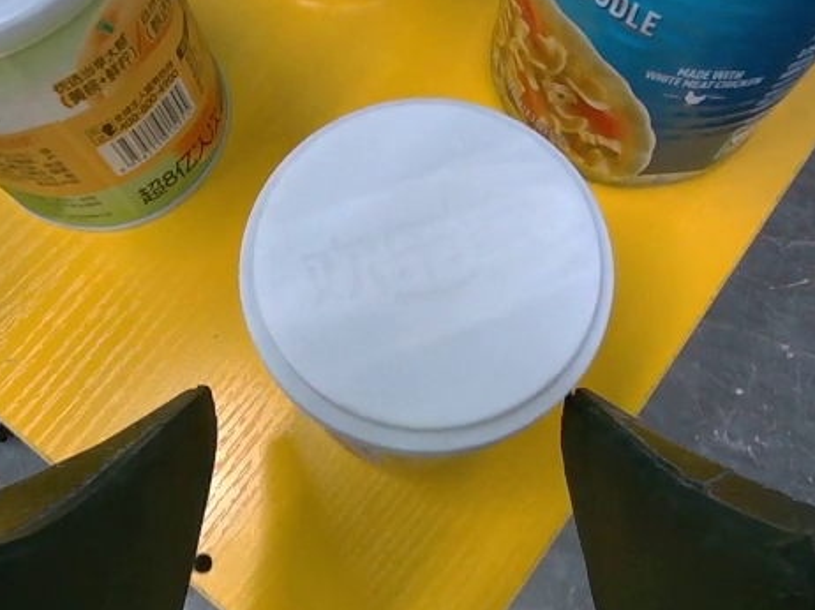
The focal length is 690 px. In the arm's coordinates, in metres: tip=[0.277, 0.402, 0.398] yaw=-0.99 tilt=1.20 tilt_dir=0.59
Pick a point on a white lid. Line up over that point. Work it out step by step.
White lid: at (427, 270)
Spot straight below the gripper: (386, 411)
Offset right in the picture ≈ 0.008 m
Offset up in the picture ≈ 0.016 m
Picture right, in the arm's axes = (cos(yaw), sin(yaw)) = (cos(-0.99), sin(-0.99)) = (0.549, -0.836)
Picture up, in the arm's axes = (-sin(yaw), cos(yaw)) = (0.836, 0.549)
Move = offset right × picture right + offset up × picture up = 0.008 × (0.549, -0.836) + 0.016 × (0.836, 0.549) = (0.018, 0.002) m
Target = tip + move = (0.277, 0.402) + (0.018, 0.002) = (0.295, 0.404) m
Length of the move = √(0.018² + 0.002²) = 0.018 m
Lined up already (within 0.02 m)? 0.018 < 0.02, so yes
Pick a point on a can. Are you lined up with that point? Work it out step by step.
Can: at (36, 32)
Spot straight below the gripper: (386, 411)
Offset right in the picture ≈ -0.064 m
Offset up in the picture ≈ 0.062 m
Picture right, in the arm's axes = (cos(yaw), sin(yaw)) = (cos(-0.99), sin(-0.99)) = (0.549, -0.836)
Picture up, in the arm's axes = (-sin(yaw), cos(yaw)) = (0.836, 0.549)
Move = offset right × picture right + offset up × picture up = -0.064 × (0.549, -0.836) + 0.062 × (0.836, 0.549) = (0.017, 0.088) m
Target = tip + move = (0.277, 0.402) + (0.017, 0.088) = (0.294, 0.490) m
Length of the move = √(0.017² + 0.088²) = 0.090 m
Lined up (within 0.02 m)? 0.090 ≥ 0.02, so no
